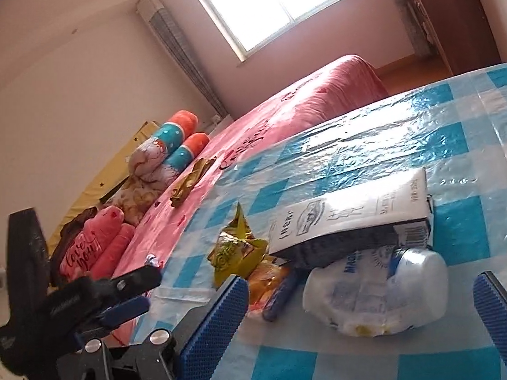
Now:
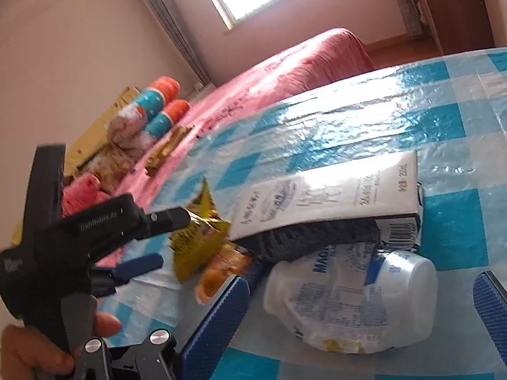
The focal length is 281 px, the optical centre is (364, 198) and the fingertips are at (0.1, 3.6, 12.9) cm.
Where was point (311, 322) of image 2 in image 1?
[344, 313]
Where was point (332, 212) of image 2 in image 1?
[357, 222]
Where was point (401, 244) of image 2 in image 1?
[416, 244]
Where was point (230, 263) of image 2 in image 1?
[270, 275]
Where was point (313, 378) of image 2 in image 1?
[347, 363]
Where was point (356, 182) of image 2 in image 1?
[376, 198]
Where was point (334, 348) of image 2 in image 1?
[364, 333]
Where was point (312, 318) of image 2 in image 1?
[344, 310]
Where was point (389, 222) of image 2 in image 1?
[404, 227]
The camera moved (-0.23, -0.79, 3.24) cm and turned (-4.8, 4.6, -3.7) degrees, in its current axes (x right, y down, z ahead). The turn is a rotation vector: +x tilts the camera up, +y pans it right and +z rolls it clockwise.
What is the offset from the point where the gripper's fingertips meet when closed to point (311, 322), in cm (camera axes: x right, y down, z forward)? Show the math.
Same point in image 1: (344, 313)
Lens distortion: large, but it has little effect on this depth
Corrected for the turn = (344, 313) rotated by (4.8, -4.6, 3.7) degrees = (316, 285)
Shift in y = 285 - 322 = -37 px
Pixels from centre = 285 - 198 = 87 px
Depth = (focal length * move down - pixels from centre * move ahead) / shift = (281 * (-0.79) - 87 * 3.24) / (-37) = (-221.99 - 281.88) / (-37) = -503.87 / (-37) = 13.6 cm
Right of the camera ~ -2.8 cm
Down from the camera ~ 6.6 cm
Offset = (right, down, depth) - fingertips = (-2.8, 6.6, 13.6) - (0.1, 3.6, 12.9) = (-2.9, 3.0, 0.7) cm
Would closing now pinch that exact spot? no
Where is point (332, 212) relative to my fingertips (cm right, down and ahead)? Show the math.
Same point in image 1: (357, 222)
Lens distortion: small
Corrected for the turn = (357, 222) rotated by (4.8, -4.6, 3.7) degrees = (334, 197)
Shift in y = 197 - 212 = -15 px
Pixels from centre = 197 - 198 = -1 px
Depth = (focal length * move down - pixels from centre * move ahead) / shift = (281 * (-0.79) - (-1) * 3.24) / (-15) = (-221.99 - (-3.24)) / (-15) = -218.75 / (-15) = 14.6 cm
Right of the camera = (x - centre x) * depth / focal length = (332 - 364) * 14.6 / 281 = -1.7 cm
Down from the camera = (y - centre y) * depth / focal length = (212 - 198) * 14.6 / 281 = 0.7 cm
Offset = (right, down, depth) - fingertips = (-1.7, 0.7, 14.6) - (0.1, 3.6, 12.9) = (-1.8, -2.9, 1.7) cm
Would closing now pinch that exact spot? no
